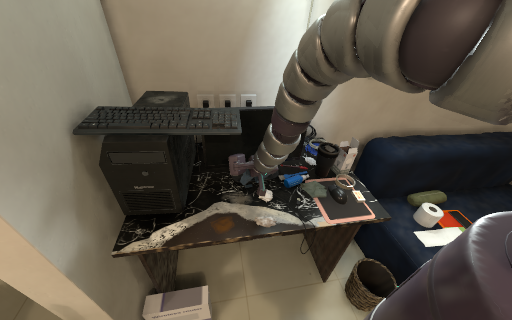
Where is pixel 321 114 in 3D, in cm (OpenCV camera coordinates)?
(39.3, -27.3, 121.7)

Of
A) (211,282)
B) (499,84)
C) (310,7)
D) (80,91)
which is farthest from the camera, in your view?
(211,282)

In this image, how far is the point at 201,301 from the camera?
38.16 inches

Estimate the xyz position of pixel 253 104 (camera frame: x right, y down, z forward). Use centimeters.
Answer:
(-1.3, -29.8, 108.9)

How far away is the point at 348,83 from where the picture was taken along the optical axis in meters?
1.128

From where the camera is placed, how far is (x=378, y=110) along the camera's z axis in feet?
4.190

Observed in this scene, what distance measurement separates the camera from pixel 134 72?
904 millimetres

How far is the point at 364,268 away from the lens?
1290mm

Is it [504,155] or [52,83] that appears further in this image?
[504,155]

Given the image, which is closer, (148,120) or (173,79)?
(148,120)

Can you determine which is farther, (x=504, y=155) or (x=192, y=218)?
(x=504, y=155)

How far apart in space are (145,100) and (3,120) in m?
0.430

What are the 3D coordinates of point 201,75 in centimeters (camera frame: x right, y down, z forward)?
(-25.9, -40.1, 96.3)

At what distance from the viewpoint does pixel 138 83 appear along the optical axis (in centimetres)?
93.4

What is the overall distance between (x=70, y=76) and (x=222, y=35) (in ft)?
1.894

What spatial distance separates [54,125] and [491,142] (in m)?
2.262

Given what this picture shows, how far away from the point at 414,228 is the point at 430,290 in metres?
1.249

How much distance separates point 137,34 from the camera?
2.708 feet

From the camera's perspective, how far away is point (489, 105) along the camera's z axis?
13.7 cm

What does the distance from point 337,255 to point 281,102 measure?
1089 mm

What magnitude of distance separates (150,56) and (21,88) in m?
0.551

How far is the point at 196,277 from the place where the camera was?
4.363 feet

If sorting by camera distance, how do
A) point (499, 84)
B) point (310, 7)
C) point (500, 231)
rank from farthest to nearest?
point (310, 7) → point (500, 231) → point (499, 84)
